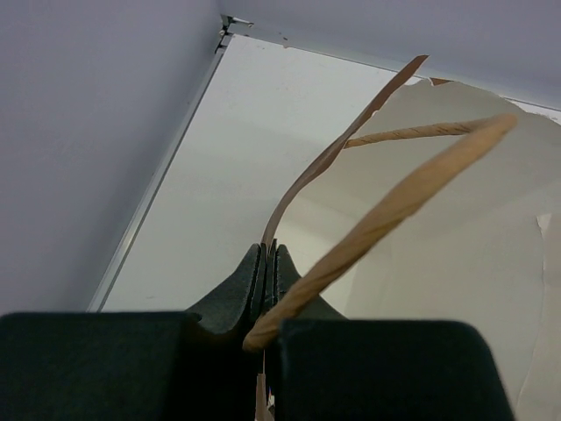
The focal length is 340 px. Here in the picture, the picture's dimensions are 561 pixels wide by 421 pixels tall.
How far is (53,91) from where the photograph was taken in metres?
0.31

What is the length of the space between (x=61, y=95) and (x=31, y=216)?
0.12 m

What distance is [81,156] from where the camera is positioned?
367 millimetres

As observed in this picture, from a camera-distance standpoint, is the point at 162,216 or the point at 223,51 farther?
the point at 223,51

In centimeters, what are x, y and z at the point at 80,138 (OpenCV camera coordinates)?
(-21.8, -7.9, 35.8)

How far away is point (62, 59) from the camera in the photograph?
1.008 feet

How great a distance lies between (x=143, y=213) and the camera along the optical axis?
0.46m

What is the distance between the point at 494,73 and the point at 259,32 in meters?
0.38

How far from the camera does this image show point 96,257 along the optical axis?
43.4cm

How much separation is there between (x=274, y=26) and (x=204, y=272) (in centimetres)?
41.6

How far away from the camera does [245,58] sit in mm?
544

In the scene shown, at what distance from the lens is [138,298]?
41.8cm

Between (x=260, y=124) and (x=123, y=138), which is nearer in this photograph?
(x=123, y=138)

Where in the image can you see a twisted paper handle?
(386, 210)

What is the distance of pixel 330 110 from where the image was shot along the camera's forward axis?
507 millimetres

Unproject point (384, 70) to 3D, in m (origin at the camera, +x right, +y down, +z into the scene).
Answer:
(0.154, -0.223, 0.532)

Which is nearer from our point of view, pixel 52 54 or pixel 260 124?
pixel 52 54

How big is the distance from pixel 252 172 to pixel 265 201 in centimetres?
4.8
